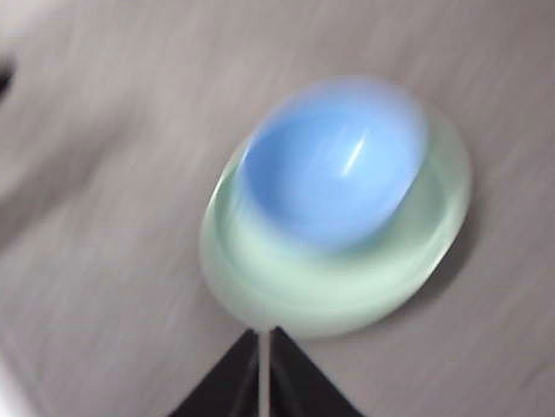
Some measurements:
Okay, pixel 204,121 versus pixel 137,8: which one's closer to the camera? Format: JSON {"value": "pixel 204,121"}
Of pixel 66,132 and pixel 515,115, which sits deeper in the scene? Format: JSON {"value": "pixel 66,132"}
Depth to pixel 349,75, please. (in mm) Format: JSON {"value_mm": 533}
